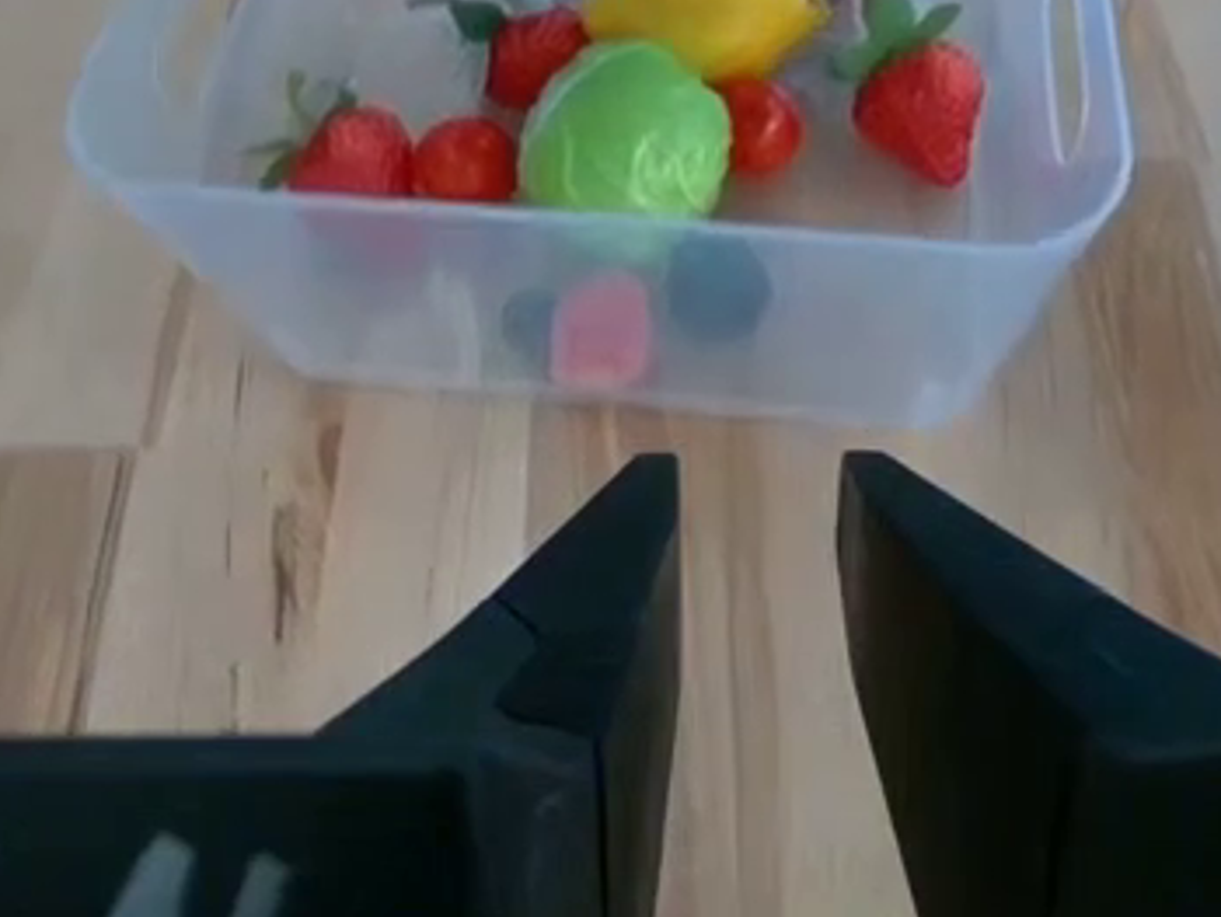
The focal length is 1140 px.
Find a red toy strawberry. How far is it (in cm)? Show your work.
Pixel: (919, 95)
Edges: (889, 152), (942, 4)
Size in the image = √((942 − 889)² + (152 − 4)²) = 157 px
Physical size ≈ 4.3 cm
Distance from the camera = focal length × physical size / size in the image = 1140 × 4.3 / 157 = 31.2 cm
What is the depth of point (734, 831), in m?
0.217
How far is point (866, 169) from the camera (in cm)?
30.2
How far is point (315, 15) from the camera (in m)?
0.315
